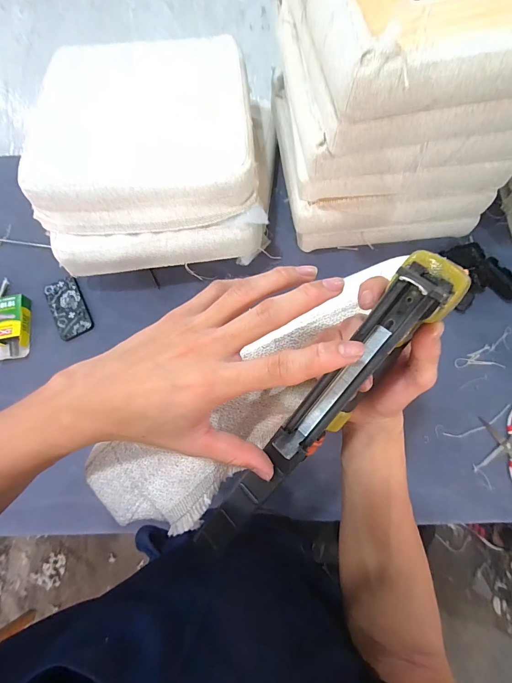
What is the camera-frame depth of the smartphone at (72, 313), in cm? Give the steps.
Edges: (57, 281), (79, 336)
Actual size across the view ≈ 14.4 cm
Size in the image = √((79 - 57)² + (336 - 281)²) = 59 px
Focal length ≈ 330 px
Depth = focal length × actual size / size in the image = 330 × 14.4 / 59 = 80.5 cm
